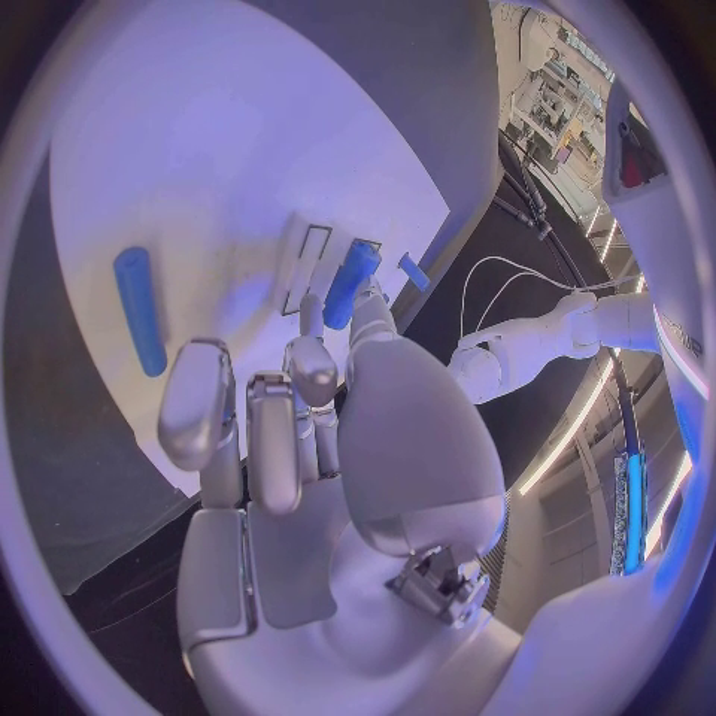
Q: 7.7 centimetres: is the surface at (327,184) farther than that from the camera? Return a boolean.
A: true
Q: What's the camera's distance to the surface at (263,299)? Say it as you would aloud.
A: twelve centimetres
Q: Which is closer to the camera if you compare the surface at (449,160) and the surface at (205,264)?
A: the surface at (205,264)
